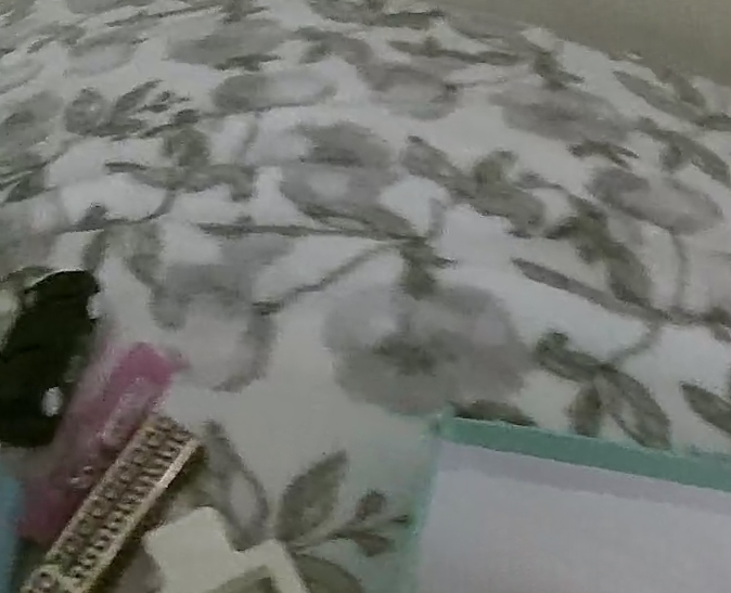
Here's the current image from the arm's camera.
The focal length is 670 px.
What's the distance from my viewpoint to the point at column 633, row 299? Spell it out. twenty-six centimetres
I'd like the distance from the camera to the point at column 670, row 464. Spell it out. nineteen centimetres
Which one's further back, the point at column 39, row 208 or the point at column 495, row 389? the point at column 39, row 208
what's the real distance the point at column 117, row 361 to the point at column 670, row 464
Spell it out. twenty centimetres
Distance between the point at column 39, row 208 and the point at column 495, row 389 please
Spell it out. twenty-two centimetres
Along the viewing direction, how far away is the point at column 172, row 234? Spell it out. twenty-seven centimetres
